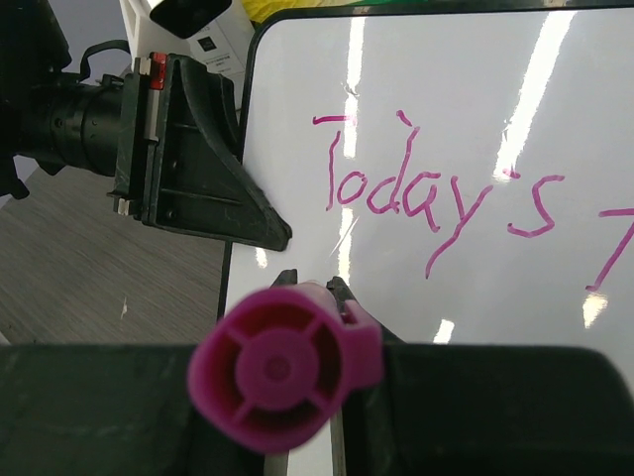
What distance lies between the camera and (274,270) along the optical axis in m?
0.239

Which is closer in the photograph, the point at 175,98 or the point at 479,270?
the point at 479,270

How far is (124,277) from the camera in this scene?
0.415 metres

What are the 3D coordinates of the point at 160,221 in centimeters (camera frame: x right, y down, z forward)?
(-9.4, -0.9, 23.0)

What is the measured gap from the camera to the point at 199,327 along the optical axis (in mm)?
357

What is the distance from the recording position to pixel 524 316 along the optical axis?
0.178 m

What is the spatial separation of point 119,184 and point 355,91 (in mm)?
142

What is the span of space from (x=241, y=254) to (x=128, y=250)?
0.799 ft

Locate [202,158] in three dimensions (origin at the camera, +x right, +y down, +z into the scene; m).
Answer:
(-0.068, -0.046, 0.226)

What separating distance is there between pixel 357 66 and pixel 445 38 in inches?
1.79

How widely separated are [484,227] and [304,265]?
0.101 metres

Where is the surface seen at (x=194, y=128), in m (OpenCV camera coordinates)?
(-0.070, -0.062, 0.220)

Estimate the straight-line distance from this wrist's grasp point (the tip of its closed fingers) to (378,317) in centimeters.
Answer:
7.6

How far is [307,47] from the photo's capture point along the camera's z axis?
21.7 centimetres

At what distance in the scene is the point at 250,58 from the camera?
0.765 ft

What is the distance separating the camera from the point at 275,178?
0.232 metres

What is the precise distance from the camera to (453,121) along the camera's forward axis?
7.32 inches

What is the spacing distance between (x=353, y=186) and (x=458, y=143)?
5.8 cm

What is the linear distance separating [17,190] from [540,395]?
1.014 feet

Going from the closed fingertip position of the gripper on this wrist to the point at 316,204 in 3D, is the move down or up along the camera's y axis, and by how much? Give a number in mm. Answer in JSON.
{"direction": "up", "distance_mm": 37}

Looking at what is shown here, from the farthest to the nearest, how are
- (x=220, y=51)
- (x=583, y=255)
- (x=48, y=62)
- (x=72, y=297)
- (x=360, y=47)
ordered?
(x=72, y=297) > (x=220, y=51) > (x=48, y=62) > (x=360, y=47) > (x=583, y=255)

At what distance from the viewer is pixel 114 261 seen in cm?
43.0

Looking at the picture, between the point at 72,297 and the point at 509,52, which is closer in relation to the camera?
the point at 509,52

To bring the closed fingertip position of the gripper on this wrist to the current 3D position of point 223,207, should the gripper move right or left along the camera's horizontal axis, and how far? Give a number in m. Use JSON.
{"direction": "left", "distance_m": 0.054}

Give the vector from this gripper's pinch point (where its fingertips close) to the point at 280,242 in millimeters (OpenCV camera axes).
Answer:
(-19, -15, 79)

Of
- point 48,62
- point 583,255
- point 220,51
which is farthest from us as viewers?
point 220,51

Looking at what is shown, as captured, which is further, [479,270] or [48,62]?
[48,62]
